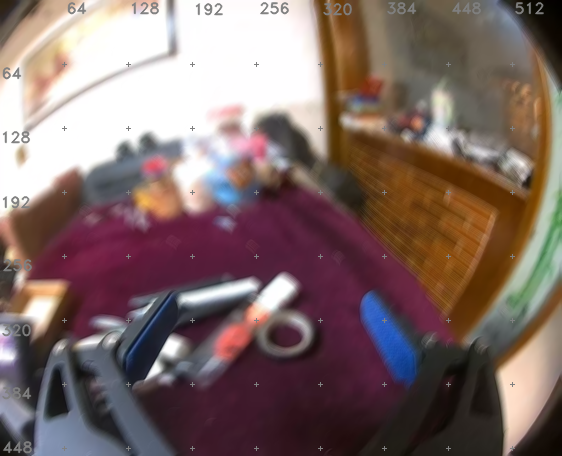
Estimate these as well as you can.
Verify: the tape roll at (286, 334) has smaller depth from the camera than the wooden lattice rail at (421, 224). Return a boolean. True
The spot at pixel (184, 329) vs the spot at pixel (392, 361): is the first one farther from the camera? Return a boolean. True
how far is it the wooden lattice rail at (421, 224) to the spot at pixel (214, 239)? Somewhere around 0.808 meters.
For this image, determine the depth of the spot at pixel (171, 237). The spot at pixel (171, 237) sits about 0.407 meters away.
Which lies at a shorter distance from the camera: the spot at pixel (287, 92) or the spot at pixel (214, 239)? It's the spot at pixel (214, 239).
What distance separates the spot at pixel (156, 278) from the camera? Close to 0.306 meters.
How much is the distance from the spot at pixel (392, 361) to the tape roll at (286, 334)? That's roughly 0.163 meters.
